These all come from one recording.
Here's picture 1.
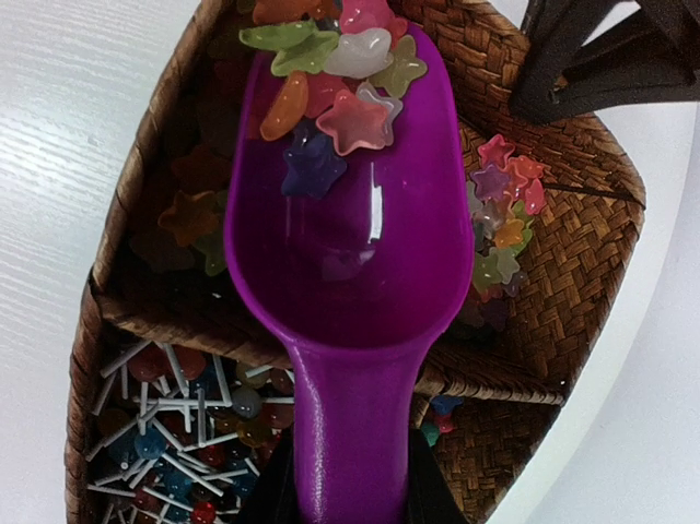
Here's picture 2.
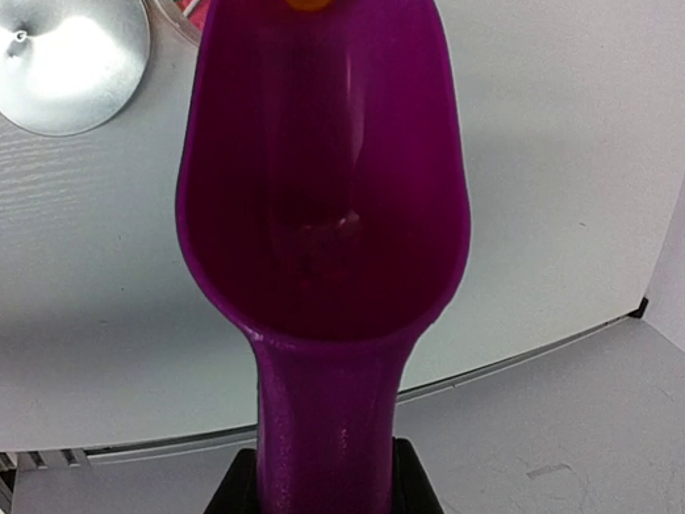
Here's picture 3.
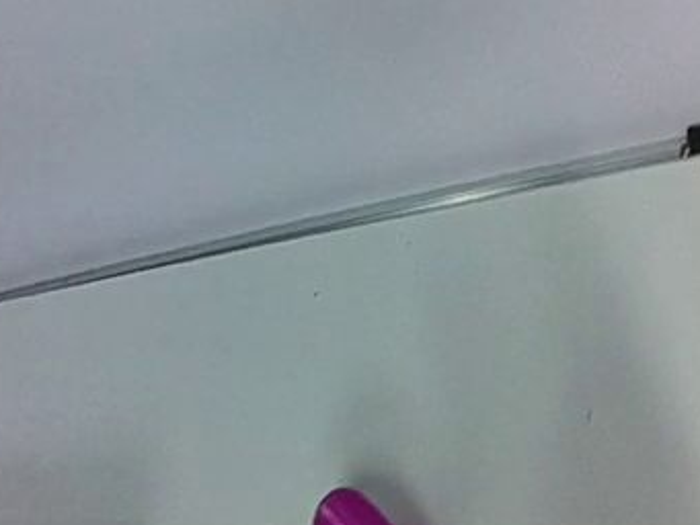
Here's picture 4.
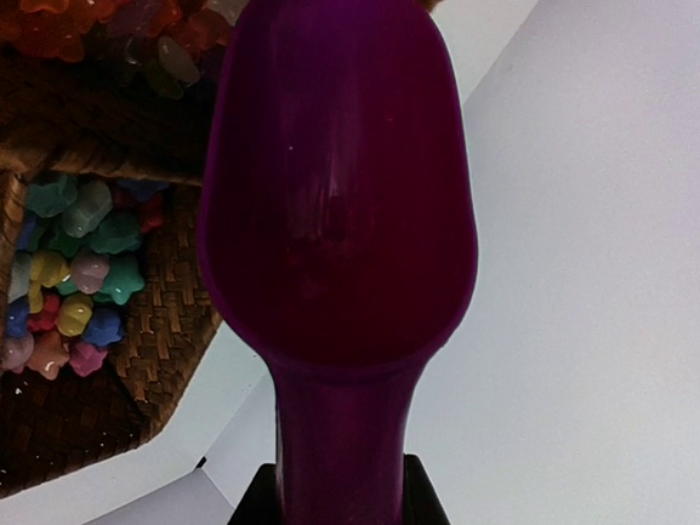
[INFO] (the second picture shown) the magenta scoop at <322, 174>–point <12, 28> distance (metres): 0.169
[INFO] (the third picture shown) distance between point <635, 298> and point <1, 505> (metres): 0.527
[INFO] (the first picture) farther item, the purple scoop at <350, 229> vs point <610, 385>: point <610, 385>
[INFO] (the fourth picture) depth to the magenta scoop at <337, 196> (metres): 0.102
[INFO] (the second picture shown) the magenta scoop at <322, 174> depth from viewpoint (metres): 0.113
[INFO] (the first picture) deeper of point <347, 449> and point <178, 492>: point <178, 492>
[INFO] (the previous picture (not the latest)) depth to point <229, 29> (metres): 0.449
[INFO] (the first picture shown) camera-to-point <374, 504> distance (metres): 0.062
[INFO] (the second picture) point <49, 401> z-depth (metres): 0.248
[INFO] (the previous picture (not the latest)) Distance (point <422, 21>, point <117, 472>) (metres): 0.397
